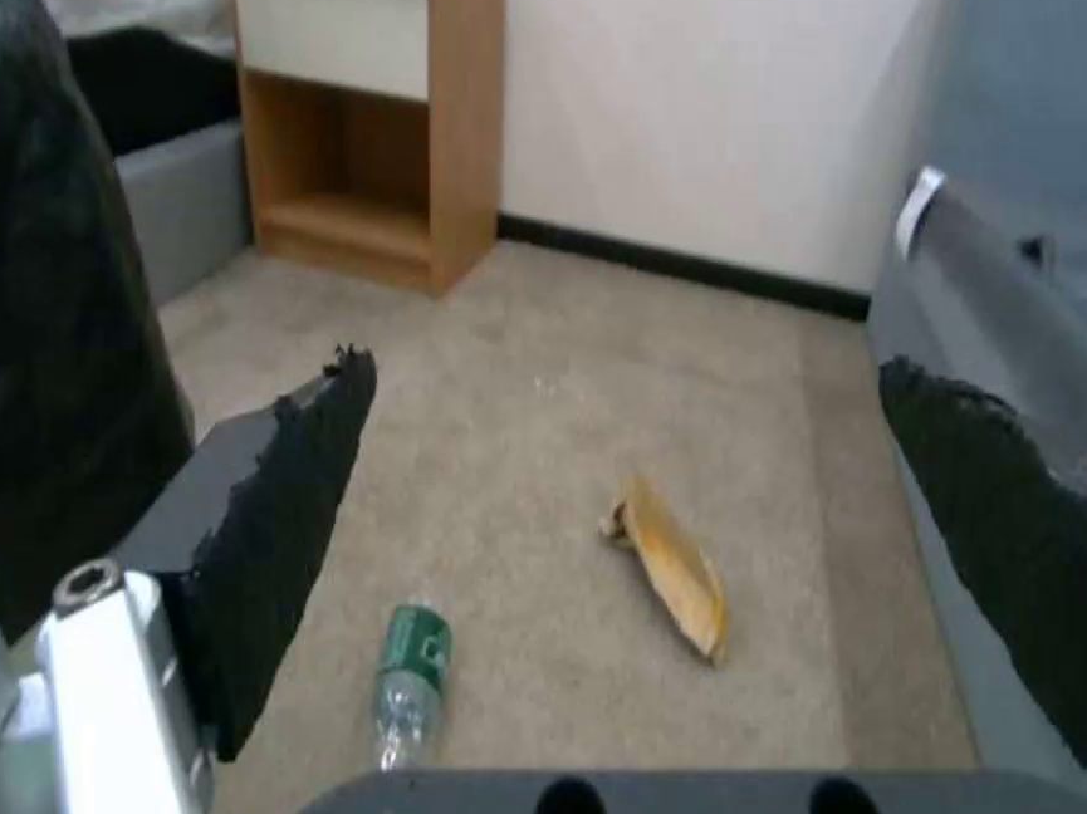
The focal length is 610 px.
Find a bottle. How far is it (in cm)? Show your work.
Pixel: (415, 657)
Opposite edges: (376, 684), (442, 693)
Span in pixels = √((442 − 376)² + (693 − 684)²) = 67 px
Real span ≈ 5.3 cm
Distance from the camera = focal length × real span / span in pixels = 610 × 5.3 / 67 = 48.3 cm
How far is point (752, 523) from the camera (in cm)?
76.7
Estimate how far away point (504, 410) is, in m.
0.901
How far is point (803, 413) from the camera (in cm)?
97.5
